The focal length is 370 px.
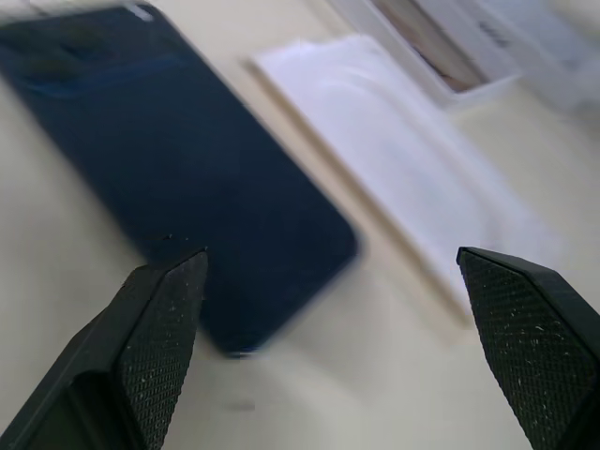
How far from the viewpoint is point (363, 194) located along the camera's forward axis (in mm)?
184

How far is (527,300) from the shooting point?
0.235 ft

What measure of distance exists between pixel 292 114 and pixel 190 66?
0.055 meters

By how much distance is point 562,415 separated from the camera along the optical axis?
62 mm

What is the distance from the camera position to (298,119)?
7.64 inches

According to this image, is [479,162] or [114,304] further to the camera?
[479,162]

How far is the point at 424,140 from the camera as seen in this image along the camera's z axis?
22.3 cm

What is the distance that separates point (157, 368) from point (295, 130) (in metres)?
0.145

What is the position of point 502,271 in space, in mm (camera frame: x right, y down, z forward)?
(44, 10, 80)

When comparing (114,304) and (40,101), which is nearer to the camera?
(114,304)

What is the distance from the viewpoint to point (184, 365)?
0.270 feet

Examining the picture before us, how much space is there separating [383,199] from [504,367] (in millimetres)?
117

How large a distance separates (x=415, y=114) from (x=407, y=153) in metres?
0.038

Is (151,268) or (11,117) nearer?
(151,268)

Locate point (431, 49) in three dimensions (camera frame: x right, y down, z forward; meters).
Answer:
(0.097, -0.132, 0.272)

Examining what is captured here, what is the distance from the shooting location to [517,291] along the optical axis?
75mm

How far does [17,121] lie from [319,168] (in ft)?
0.403

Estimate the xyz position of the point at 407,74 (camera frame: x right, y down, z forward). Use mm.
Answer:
(73, -105, 253)

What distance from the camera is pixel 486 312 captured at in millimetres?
88

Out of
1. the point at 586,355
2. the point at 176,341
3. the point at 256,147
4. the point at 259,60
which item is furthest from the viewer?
the point at 259,60

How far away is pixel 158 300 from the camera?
2.73 inches

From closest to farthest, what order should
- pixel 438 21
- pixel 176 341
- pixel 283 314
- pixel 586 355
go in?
pixel 586 355 → pixel 176 341 → pixel 283 314 → pixel 438 21

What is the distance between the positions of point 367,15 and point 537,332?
263 millimetres
